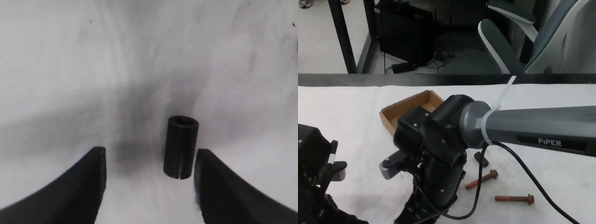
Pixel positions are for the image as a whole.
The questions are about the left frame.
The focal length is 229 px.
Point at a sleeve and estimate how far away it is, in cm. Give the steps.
Position in the image: (181, 147)
Edges: (176, 178), (184, 116)
Apparent size = sqrt((184 - 176)^2 + (178 - 116)^2) = 63 px
Actual size ≈ 3.6 cm
Depth = focal length * actual size / apparent size = 229 * 3.6 / 63 = 13.1 cm
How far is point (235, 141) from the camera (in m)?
0.153
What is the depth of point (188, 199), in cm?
16.0
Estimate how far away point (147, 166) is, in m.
0.144
